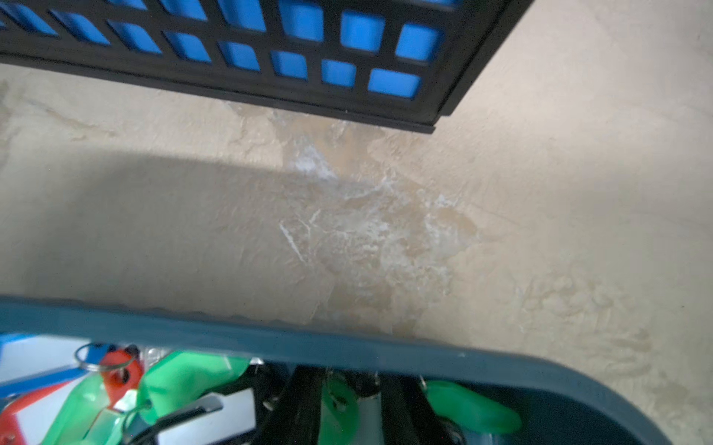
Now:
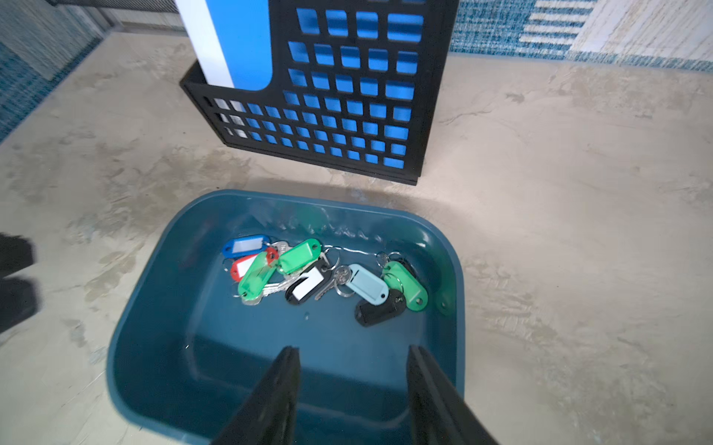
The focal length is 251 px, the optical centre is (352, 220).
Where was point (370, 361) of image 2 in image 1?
out of view
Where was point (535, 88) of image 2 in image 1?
out of view
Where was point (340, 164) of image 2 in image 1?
[261, 92]
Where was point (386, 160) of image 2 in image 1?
[375, 77]
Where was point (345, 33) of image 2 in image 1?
out of view
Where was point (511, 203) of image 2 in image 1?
[600, 159]
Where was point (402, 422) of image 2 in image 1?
out of view
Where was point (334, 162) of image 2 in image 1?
[244, 88]
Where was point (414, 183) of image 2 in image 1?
[430, 128]
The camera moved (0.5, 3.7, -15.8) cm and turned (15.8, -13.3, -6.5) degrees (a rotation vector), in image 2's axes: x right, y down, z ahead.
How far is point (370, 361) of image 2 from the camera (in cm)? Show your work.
Same point in image 1: out of view, so can't triangulate
Depth ≈ 22.0 cm
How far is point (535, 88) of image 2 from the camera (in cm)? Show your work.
Same point in image 1: out of view, so can't triangulate
Depth ≈ 32.9 cm
